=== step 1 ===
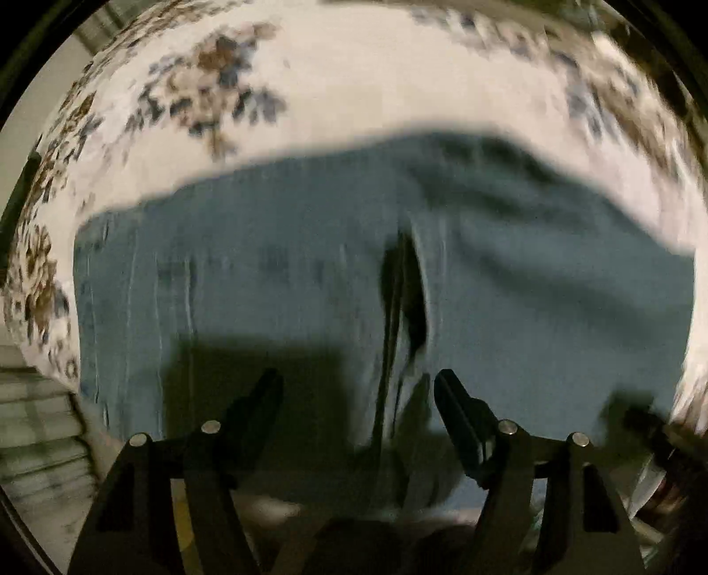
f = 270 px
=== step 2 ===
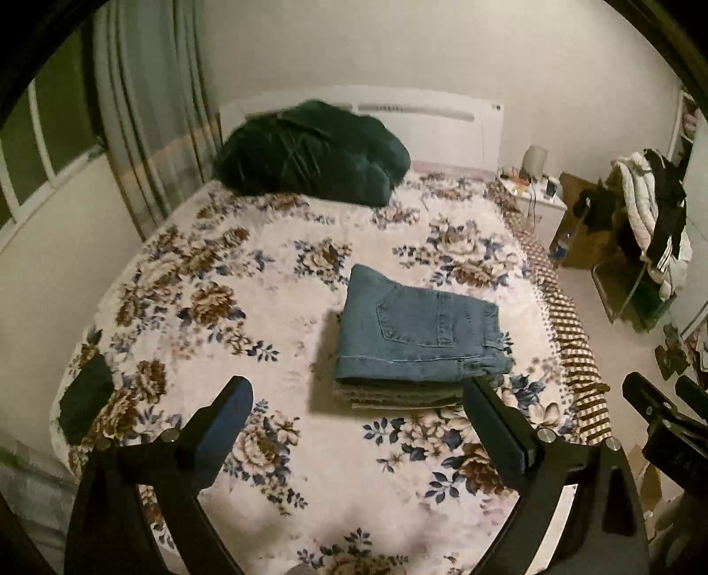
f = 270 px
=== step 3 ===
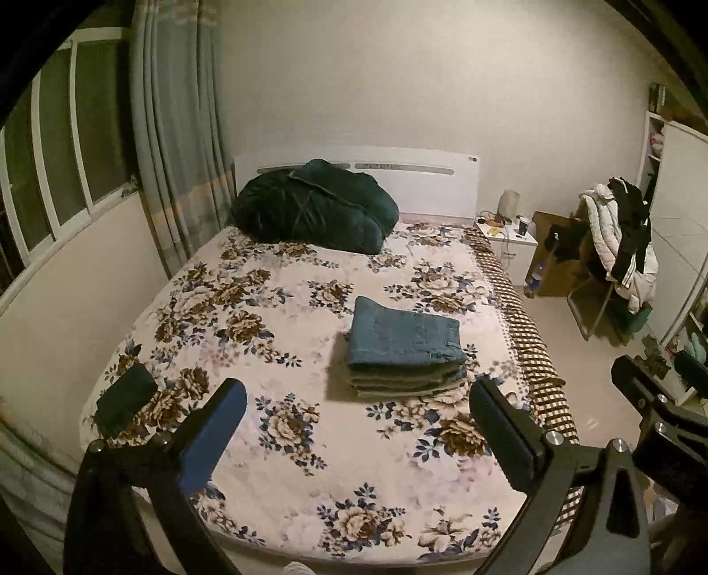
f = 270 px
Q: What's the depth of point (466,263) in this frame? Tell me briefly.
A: The image puts point (466,263) at a depth of 1.308 m.
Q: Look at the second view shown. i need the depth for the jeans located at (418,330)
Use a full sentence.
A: Measured from the camera, the jeans located at (418,330) are 0.466 m away.
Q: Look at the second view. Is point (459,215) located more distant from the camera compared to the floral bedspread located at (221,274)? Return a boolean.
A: true
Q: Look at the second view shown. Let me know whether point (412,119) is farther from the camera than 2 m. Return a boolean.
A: false
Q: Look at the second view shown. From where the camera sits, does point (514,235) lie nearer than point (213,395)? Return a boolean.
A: false
